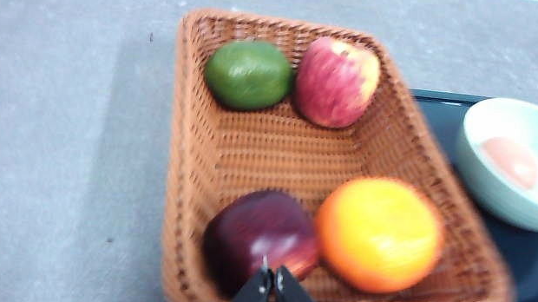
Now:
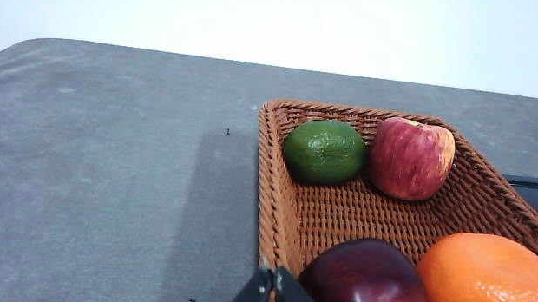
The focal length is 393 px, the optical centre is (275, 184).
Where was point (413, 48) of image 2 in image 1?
out of view
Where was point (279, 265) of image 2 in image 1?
[181, 226]
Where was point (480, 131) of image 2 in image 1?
[421, 36]
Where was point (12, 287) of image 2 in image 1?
out of view
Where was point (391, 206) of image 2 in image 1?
[314, 133]
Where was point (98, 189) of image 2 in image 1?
[4, 117]
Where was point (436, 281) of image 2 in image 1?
[330, 228]
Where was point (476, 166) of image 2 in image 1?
[395, 96]
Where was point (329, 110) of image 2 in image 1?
[257, 23]
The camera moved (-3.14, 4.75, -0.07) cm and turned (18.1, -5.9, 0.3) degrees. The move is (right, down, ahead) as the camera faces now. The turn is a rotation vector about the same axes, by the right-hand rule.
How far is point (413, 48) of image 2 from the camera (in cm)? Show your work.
Match in image 1: out of view, so can't triangulate
Depth by eye ≈ 70.4 cm
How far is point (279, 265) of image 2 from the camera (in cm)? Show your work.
Match in image 1: (181, 226)
Lens distortion: small
Corrected for the turn = (181, 226) rotated by (-18.1, 5.9, -0.3) degrees = (217, 359)
Disparity in y = 359 − 265 = 94 px
Pixels from centre = 359 − 184 = 175 px
Depth = (focal length × move down − pixels from centre × move ahead) / disparity = (393 × 4.75 − 175 × (-0.07)) / 94 = (1866.75 − (-12.25)) / 94 = 1879 / 94 = 20.0 cm
